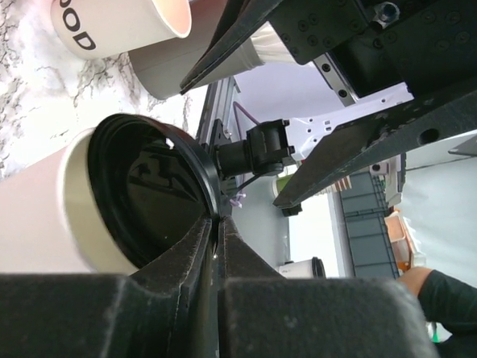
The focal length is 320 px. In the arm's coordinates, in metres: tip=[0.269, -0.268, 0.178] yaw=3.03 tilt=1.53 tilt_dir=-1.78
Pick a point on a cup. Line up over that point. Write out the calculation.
Cup: pixel (102, 21)
Going straight down, the gripper lands at: (100, 247)
Gap right in the picture ≈ -0.029 m
Gap up in the picture ≈ 0.208 m
Picture right, in the arm's axes = (cos(yaw), sin(yaw)) = (cos(3.03), sin(3.03)) = (-0.994, 0.111)
Picture up, in the arm's axes = (-sin(yaw), cos(yaw)) = (-0.111, -0.994)
Move = gap right · picture right + gap up · picture up = -0.029 · (-0.994, 0.111) + 0.208 · (-0.111, -0.994) = (0.006, -0.210) m
Target = tip + move = (0.269, -0.268) + (0.006, -0.210) = (0.275, -0.478) m
Length of the move = √(0.006² + (-0.210)²) = 0.210 m
Lined up to begin with (within 0.02 m)? 0.210 ≥ 0.02, so no
